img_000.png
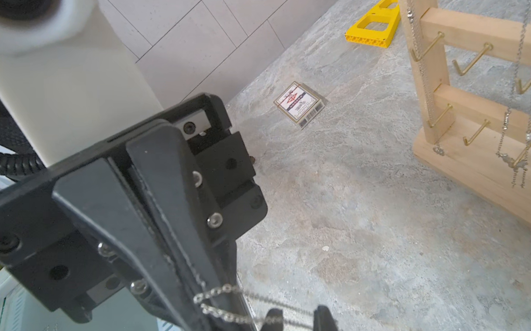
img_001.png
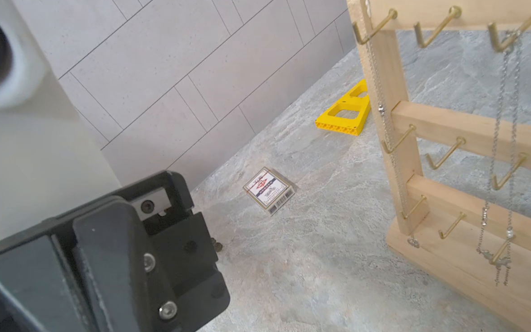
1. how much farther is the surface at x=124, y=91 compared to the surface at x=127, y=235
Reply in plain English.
With the surface at x=127, y=235 set to zero depth, the surface at x=124, y=91 sits at 21.3 inches.
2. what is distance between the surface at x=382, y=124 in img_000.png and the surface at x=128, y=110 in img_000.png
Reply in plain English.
Straight-line distance, the surface at x=382, y=124 in img_000.png to the surface at x=128, y=110 in img_000.png: 15.0 inches.
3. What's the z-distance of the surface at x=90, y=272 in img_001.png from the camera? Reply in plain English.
The camera is separated from the surface at x=90, y=272 in img_001.png by 3.5 inches.
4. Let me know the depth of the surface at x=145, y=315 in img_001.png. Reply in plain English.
The estimated depth of the surface at x=145, y=315 in img_001.png from the camera is 3.2 inches.
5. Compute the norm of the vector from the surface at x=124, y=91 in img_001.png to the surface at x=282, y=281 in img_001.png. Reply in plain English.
Measured point to point, the surface at x=124, y=91 in img_001.png and the surface at x=282, y=281 in img_001.png are 19.1 inches apart.
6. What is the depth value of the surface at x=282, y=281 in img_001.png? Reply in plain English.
The camera is separated from the surface at x=282, y=281 in img_001.png by 16.9 inches.
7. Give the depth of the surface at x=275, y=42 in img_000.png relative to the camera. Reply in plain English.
The depth at the surface at x=275, y=42 in img_000.png is 29.3 inches.
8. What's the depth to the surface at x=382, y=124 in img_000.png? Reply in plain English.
The camera is separated from the surface at x=382, y=124 in img_000.png by 17.1 inches.
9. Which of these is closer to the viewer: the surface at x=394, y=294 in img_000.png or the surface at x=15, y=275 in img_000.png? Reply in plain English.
The surface at x=394, y=294 in img_000.png and the surface at x=15, y=275 in img_000.png differ in depth, and the closer of them is the surface at x=15, y=275 in img_000.png.
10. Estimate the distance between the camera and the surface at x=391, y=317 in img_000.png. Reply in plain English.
The camera sees the surface at x=391, y=317 in img_000.png at a depth of 12.3 inches.
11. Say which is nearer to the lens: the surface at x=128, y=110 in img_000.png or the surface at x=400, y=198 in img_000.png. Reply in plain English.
Between the surface at x=128, y=110 in img_000.png and the surface at x=400, y=198 in img_000.png, the one that comes first in depth is the surface at x=128, y=110 in img_000.png.
